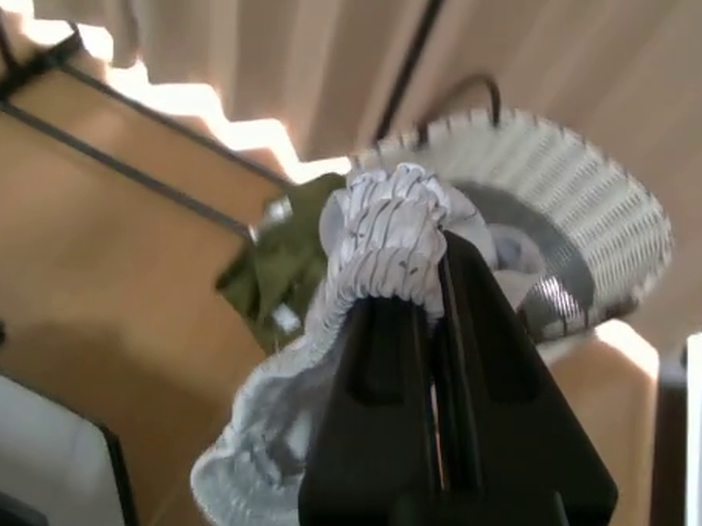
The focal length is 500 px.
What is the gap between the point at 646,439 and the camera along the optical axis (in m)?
1.02

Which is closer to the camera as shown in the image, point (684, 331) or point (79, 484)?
point (79, 484)

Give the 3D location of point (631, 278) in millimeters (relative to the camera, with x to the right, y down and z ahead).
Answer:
(401, 22, 695)

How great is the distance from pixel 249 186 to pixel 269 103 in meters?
0.18

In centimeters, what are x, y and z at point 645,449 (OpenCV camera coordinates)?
(61.4, 38.9, 100.5)

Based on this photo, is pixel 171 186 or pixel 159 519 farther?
pixel 171 186

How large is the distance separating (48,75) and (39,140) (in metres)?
0.17

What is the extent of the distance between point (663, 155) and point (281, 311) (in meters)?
0.72

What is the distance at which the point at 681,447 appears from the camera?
94.9 centimetres

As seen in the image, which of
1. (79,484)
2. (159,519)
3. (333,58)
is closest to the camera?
(79,484)

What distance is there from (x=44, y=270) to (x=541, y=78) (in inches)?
34.91

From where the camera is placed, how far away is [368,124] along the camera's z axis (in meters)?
1.04

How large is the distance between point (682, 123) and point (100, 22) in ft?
3.61

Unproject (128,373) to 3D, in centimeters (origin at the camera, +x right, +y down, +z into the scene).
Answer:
(-35.3, 17.6, 83.1)

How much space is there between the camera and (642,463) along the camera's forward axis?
0.98m

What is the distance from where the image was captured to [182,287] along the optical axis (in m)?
0.92

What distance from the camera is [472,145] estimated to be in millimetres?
762

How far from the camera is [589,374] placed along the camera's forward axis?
1064 millimetres

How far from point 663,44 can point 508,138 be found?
0.26 metres

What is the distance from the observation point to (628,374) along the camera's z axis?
3.553 ft

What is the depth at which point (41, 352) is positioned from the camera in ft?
2.70

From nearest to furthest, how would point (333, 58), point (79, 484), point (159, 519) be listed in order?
point (79, 484), point (159, 519), point (333, 58)

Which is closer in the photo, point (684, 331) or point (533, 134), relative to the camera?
point (533, 134)
